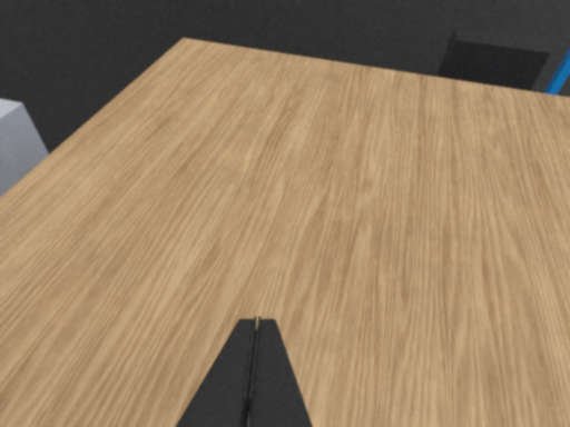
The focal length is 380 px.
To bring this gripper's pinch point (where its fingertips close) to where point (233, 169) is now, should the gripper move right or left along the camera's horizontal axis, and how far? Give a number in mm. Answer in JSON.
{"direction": "left", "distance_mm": 47}

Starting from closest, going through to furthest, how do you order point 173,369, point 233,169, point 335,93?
point 173,369
point 233,169
point 335,93

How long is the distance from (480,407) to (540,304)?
114mm

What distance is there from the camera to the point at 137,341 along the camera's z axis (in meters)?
0.280

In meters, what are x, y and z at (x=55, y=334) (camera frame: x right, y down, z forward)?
(-0.171, 0.090, 0.282)

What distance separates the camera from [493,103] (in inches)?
21.22

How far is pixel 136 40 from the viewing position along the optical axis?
254.1 centimetres

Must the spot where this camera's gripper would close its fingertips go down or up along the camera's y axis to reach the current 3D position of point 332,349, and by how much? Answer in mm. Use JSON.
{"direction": "down", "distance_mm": 56}

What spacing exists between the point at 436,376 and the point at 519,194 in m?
0.242

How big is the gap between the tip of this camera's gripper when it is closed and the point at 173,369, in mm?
151

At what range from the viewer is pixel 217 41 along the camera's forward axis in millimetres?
2577

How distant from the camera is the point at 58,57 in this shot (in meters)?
2.333

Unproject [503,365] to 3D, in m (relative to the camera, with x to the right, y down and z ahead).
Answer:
(0.161, 0.112, 0.278)

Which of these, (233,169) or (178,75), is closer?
(233,169)

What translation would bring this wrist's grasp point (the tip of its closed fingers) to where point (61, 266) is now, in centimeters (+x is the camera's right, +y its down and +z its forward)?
(-18.0, 0.0, 17.4)

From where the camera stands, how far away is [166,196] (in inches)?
15.22

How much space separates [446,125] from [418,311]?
0.961 ft

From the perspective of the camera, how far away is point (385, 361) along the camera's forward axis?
0.277 metres

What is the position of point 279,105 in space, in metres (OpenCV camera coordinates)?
(-0.007, -0.148, 0.516)

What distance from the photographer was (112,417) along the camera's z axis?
245 mm

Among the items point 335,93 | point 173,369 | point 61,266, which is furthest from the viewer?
point 335,93

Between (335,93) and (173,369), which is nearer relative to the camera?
(173,369)

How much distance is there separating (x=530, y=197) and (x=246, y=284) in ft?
1.042

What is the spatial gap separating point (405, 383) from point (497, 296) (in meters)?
0.118

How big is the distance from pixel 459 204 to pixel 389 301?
15.2cm

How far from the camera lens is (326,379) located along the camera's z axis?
26.7 centimetres
